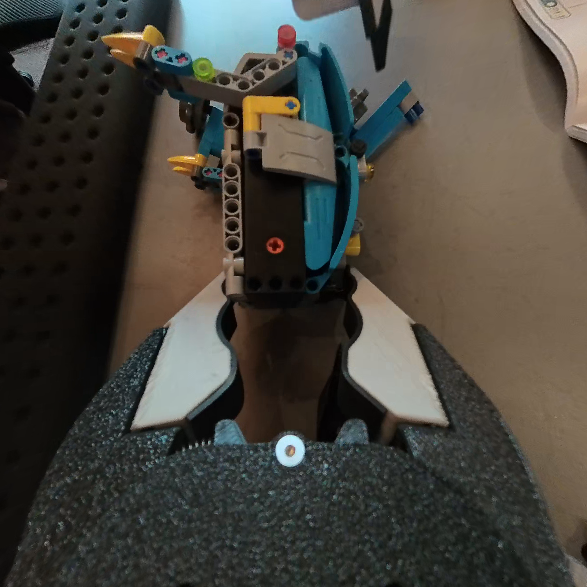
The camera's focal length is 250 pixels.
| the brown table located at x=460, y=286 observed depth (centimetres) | 14 |
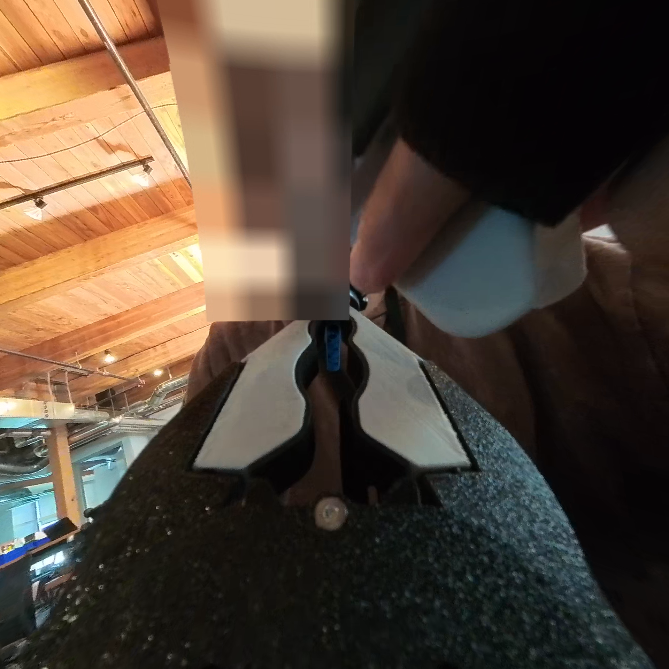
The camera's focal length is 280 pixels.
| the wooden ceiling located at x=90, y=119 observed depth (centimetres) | 173 |
